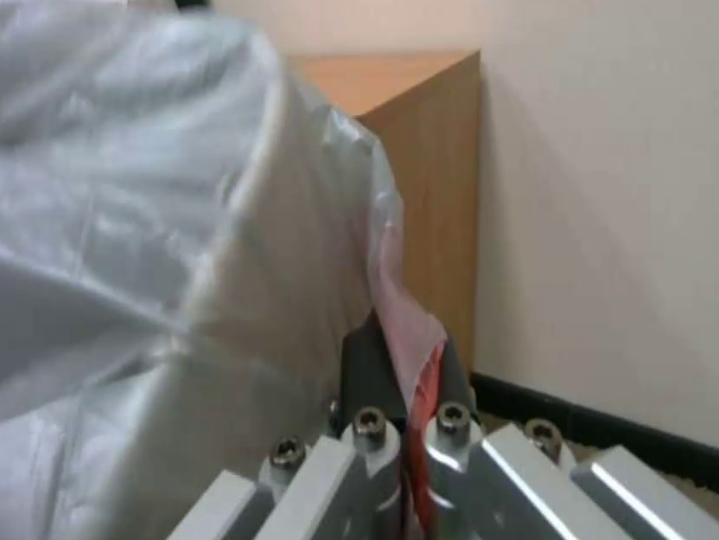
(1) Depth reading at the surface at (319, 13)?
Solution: 642 millimeters.
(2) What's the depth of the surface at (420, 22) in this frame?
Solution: 575 millimeters.
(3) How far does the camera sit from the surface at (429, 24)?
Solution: 569 millimeters.
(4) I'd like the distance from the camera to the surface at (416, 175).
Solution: 401 millimeters.
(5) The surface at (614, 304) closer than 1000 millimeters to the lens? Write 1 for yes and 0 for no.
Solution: 1
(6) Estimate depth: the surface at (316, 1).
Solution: 636 millimeters.
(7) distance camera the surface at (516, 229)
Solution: 609 millimeters.
